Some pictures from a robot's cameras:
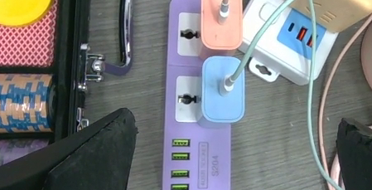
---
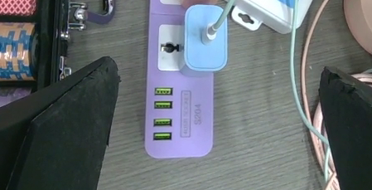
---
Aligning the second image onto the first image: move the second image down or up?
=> down
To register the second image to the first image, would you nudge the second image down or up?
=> down
